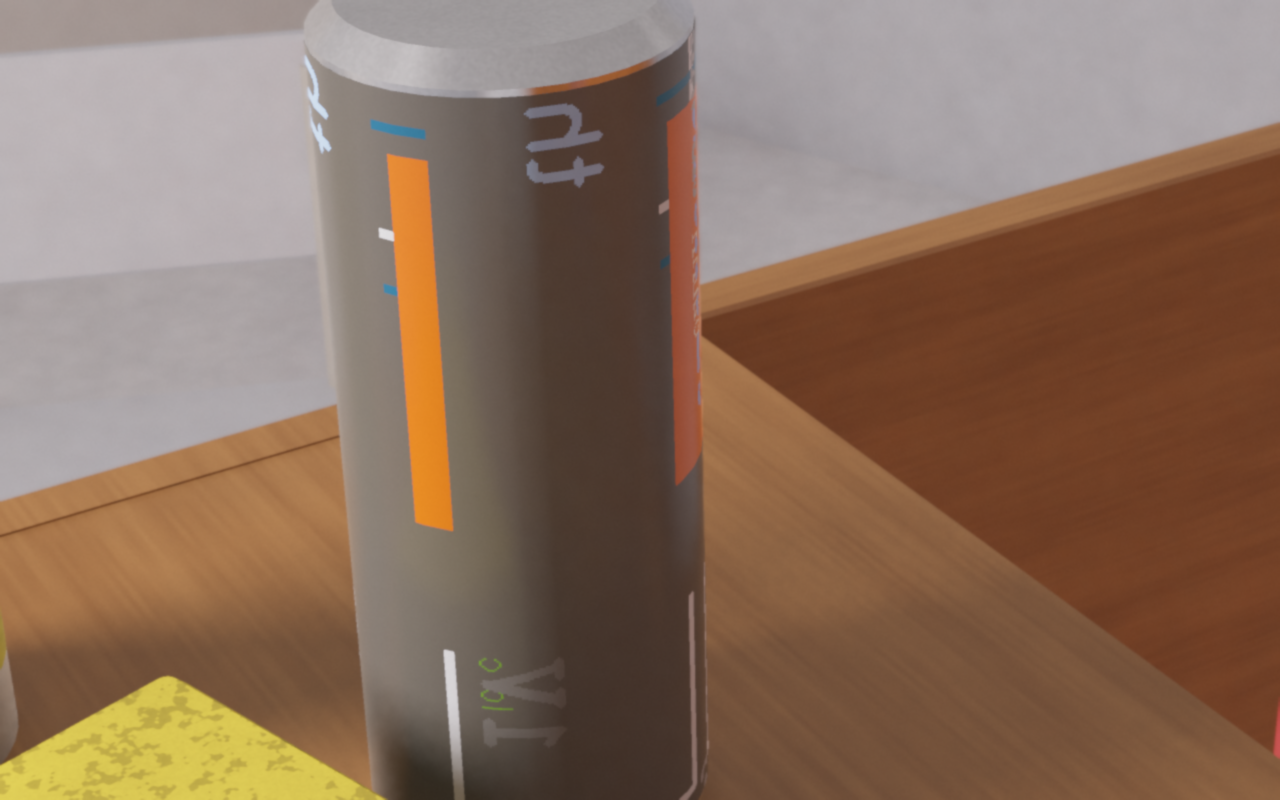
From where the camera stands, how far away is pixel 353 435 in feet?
1.262

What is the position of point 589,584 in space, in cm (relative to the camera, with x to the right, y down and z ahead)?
(-0.7, 2.6, 38.3)

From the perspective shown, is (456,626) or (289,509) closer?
(456,626)

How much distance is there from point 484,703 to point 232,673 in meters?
0.085

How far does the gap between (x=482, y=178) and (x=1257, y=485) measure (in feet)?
1.265

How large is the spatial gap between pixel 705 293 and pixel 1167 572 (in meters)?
0.170

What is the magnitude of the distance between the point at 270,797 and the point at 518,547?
0.158 feet

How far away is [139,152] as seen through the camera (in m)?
2.714

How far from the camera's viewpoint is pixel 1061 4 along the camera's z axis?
13.470 ft

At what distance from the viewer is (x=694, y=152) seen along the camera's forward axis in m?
0.373

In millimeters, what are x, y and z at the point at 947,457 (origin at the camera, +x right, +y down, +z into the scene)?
(71, 13, 631)

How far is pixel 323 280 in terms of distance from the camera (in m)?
2.801

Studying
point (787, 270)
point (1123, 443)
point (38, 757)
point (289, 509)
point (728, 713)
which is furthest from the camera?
point (1123, 443)

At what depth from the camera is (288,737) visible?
1.463 feet

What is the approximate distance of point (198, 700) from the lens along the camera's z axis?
0.391 meters

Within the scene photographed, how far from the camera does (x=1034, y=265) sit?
61.9 centimetres

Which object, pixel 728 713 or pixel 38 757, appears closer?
pixel 38 757

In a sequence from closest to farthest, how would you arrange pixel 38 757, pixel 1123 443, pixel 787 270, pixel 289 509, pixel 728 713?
pixel 38 757 < pixel 728 713 < pixel 289 509 < pixel 787 270 < pixel 1123 443

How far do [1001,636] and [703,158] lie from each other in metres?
4.069

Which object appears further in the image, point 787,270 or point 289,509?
point 787,270

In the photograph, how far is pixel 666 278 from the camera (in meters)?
0.371

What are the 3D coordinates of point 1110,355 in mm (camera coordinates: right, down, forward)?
(111, -11, 644)

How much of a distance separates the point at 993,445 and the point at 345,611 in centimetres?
20.9
